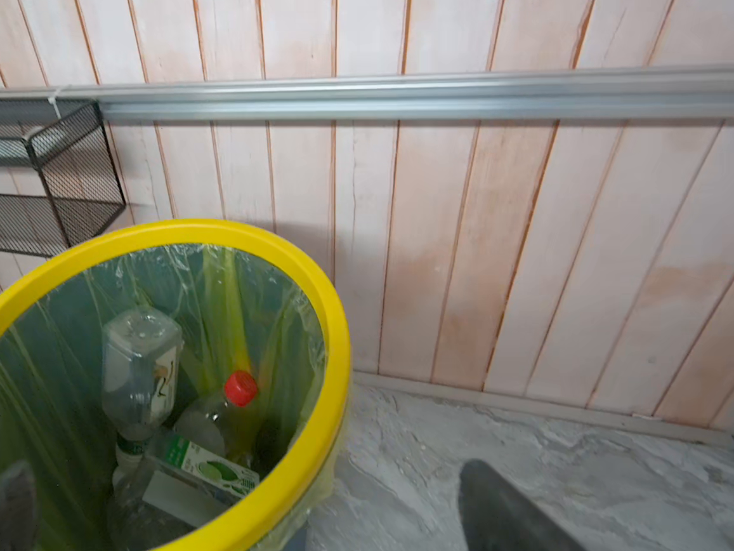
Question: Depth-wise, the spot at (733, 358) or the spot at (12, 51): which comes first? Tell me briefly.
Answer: It looks like the spot at (12, 51) is nearer.

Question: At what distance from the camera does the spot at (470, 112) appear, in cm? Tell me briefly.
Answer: 40.8cm.

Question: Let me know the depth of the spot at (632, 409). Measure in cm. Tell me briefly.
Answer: 65.4cm from the camera.

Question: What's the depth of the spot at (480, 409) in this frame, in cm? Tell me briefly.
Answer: It's about 61.8cm away.

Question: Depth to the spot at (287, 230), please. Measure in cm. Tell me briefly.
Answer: Its depth is about 53.9cm.

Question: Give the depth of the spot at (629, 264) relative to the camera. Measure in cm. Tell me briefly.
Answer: The depth is 53.8cm.

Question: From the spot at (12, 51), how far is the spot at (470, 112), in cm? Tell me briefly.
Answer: 51.9cm

